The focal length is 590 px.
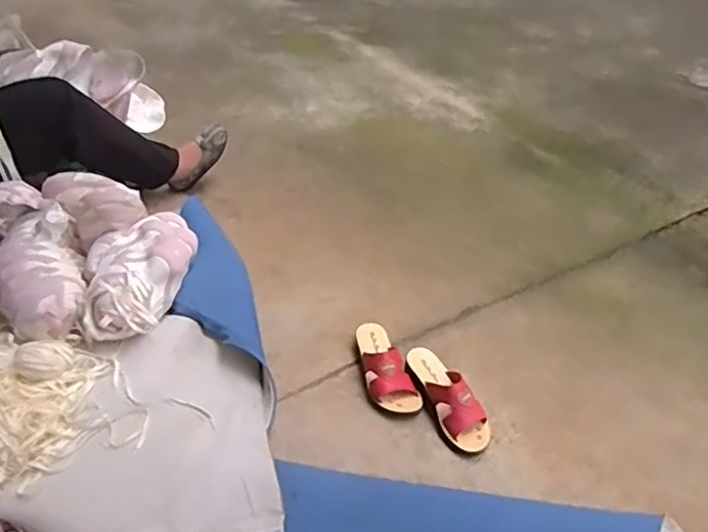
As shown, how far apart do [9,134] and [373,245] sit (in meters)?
0.843

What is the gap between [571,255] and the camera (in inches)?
60.43

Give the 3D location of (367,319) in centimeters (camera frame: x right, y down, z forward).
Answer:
(3.0, 11.7, 129.1)

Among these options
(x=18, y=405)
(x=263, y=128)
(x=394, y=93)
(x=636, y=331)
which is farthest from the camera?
(x=394, y=93)

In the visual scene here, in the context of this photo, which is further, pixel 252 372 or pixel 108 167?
pixel 108 167

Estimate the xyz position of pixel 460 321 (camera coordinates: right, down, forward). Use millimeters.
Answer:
(236, 123, 1312)

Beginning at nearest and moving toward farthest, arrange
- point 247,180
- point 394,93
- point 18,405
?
point 18,405, point 247,180, point 394,93

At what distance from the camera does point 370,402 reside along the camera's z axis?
44.11 inches

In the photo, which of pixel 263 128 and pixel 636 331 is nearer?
pixel 636 331

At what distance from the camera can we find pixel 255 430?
103.8 cm

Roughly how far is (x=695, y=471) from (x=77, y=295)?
1.169 metres

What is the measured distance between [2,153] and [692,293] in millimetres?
1608

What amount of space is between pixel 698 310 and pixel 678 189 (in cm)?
60.0

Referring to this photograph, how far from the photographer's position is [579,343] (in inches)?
50.21

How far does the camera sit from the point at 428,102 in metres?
2.238

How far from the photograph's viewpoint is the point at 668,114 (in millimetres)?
2378

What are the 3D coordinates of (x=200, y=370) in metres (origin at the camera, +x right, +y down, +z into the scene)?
(-0.294, 0.200, 1.134)

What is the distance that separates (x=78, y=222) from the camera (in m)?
1.272

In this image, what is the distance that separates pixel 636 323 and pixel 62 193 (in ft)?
4.190

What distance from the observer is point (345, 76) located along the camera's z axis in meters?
2.362

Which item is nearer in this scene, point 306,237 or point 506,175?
point 306,237

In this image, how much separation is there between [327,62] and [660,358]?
68.57 inches

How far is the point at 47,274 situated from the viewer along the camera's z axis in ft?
3.756
